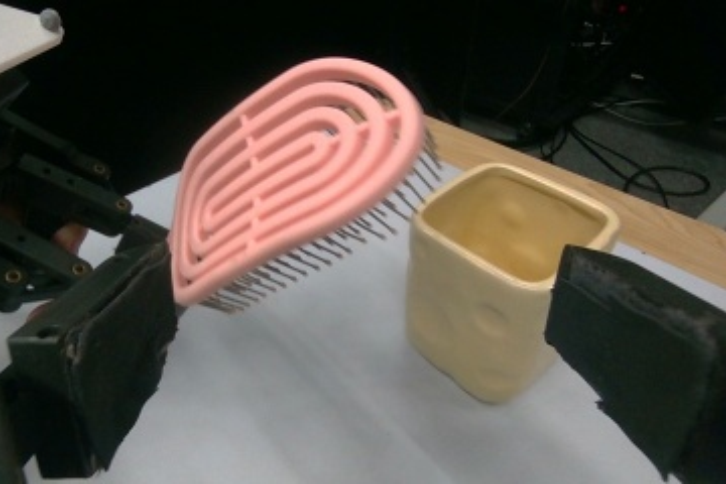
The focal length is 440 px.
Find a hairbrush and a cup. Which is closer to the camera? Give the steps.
Hairbrush: at (293, 172), depth: about 14.6 cm
Cup: at (495, 293), depth: about 20.1 cm
Comparison: 14.6 < 20.1
Answer: hairbrush
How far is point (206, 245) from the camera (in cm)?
16.1
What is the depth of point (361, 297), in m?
0.336
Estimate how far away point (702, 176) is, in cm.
133.1
